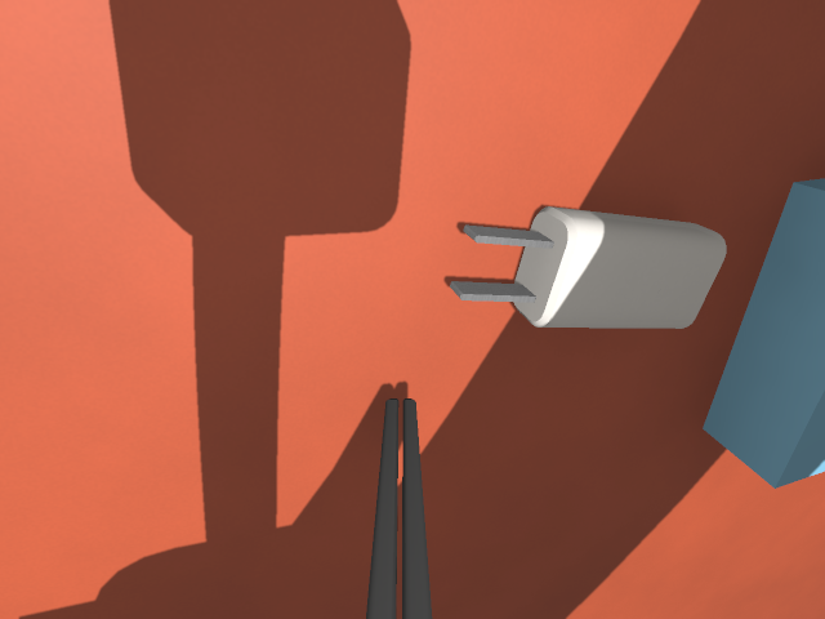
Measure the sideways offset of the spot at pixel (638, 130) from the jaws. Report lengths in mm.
54 mm right, more or less.
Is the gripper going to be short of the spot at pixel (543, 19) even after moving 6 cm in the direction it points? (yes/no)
No.
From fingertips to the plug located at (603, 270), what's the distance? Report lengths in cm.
My estimate: 5.7 cm.
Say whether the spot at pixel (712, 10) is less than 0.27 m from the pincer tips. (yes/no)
Yes.
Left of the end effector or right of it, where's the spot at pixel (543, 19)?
I'm going with right.
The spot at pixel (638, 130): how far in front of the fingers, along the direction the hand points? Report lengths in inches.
The spot at pixel (638, 130) is 1.3 in ahead.
